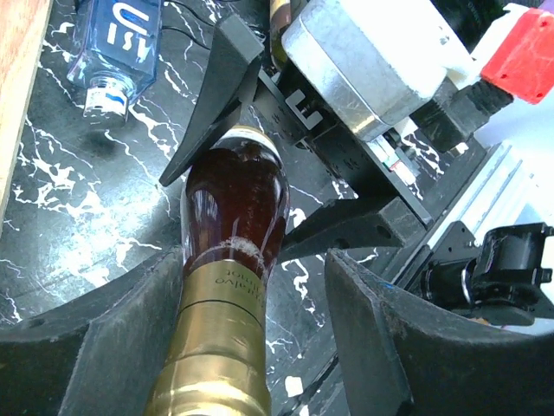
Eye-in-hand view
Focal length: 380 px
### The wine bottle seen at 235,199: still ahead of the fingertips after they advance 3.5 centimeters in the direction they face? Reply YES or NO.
YES.

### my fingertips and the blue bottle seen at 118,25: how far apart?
250 millimeters.

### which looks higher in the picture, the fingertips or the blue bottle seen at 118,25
The blue bottle seen at 118,25.

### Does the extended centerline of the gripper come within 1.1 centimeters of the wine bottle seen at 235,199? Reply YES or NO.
NO.

